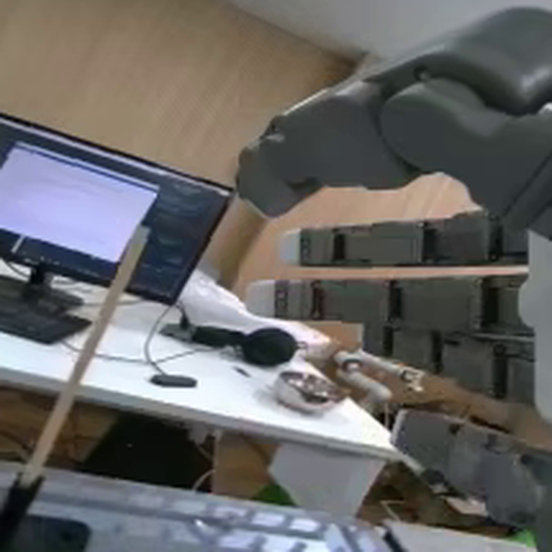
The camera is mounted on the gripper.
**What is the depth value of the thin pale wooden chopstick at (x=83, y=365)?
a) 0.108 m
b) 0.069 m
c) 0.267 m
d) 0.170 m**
d)

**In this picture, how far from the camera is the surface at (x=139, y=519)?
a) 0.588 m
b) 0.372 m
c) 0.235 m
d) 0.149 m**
c)

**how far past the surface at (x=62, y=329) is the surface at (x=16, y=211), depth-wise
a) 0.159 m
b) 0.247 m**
a)

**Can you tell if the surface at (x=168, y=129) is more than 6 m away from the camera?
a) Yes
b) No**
b)

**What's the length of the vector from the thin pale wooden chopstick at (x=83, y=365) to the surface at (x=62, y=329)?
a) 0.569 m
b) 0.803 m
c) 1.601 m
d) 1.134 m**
a)

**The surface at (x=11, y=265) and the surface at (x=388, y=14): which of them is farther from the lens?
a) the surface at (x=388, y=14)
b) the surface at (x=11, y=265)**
a)

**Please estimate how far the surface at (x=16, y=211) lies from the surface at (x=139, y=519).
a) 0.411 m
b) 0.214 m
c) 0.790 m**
c)

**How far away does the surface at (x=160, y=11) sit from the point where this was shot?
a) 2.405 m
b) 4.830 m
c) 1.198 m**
a)

